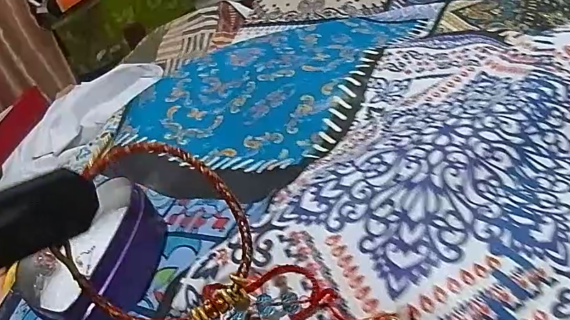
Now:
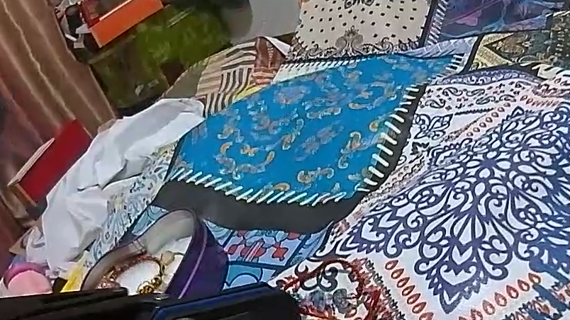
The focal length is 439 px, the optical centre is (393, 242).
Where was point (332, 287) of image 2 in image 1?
[267, 262]
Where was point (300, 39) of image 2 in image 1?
[262, 2]
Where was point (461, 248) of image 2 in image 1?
[411, 225]
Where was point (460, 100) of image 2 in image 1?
[421, 64]
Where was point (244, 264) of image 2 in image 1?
[184, 235]
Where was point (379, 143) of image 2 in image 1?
[331, 107]
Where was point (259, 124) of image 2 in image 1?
[209, 87]
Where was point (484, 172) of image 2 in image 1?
[442, 139]
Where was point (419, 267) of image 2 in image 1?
[363, 245]
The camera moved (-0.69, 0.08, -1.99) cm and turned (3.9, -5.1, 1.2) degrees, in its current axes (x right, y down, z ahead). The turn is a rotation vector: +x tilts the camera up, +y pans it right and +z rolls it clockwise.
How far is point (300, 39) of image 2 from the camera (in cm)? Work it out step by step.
In image 1: (262, 2)
Lens distortion: too large to triangulate
Depth ≈ 63.0 cm
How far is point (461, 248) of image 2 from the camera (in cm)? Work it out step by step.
In image 1: (411, 225)
Lens distortion: small
Corrected for the turn = (411, 225) rotated by (-3.9, 5.1, -1.2) degrees = (450, 254)
Parallax in x = 450 - 461 = -11 px
Pixels from centre = 450 - 393 = 57 px
Depth = (focal length * move right - pixels from centre * move ahead) / parallax = (439 * (-0.69) - 57 * (-1.99)) / (-11) = (-302.91 - (-113.43)) / (-11) = -189.48 / (-11) = 17.2 cm
